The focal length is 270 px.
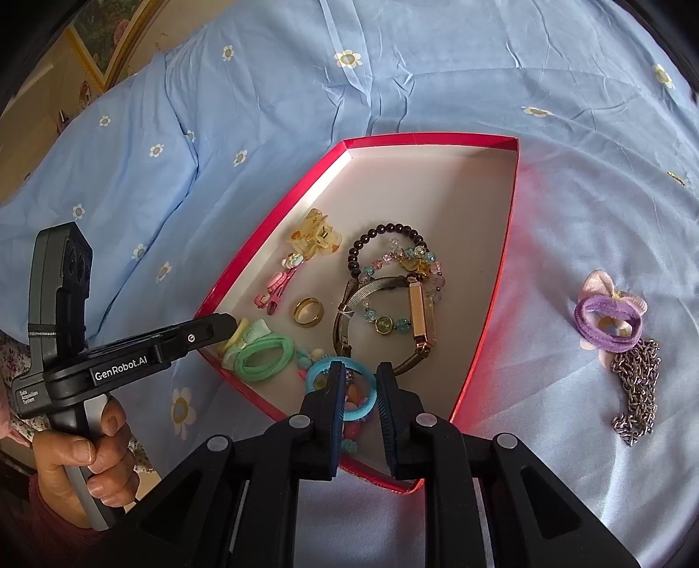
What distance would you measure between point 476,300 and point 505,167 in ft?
0.501

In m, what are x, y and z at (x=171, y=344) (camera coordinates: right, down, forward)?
(-0.103, 0.025, 0.124)

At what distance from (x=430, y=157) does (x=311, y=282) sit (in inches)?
7.23

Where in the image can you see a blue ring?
[344, 386]

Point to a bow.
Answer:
(607, 321)

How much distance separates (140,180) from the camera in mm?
527

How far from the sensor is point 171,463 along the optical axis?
164mm

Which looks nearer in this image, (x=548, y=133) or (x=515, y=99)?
(x=548, y=133)

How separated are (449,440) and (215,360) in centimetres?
16.8

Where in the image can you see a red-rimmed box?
[493, 279]

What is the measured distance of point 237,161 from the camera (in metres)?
0.515

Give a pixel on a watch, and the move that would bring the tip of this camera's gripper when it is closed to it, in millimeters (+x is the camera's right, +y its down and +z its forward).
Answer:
(419, 316), offset (31, -28, 1)

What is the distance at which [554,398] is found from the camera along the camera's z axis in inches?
3.90

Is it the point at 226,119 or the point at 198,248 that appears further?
the point at 226,119

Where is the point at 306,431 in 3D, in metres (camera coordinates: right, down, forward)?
(-0.014, 0.040, 0.073)

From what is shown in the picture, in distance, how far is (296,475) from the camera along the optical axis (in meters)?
0.062

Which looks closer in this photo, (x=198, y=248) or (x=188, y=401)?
(x=188, y=401)

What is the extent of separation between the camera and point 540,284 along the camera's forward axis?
13.7cm

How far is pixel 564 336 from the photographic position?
4.50 inches

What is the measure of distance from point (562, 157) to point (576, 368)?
204mm

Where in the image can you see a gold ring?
(308, 311)

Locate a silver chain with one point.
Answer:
(635,385)

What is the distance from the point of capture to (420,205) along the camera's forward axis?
0.216 m
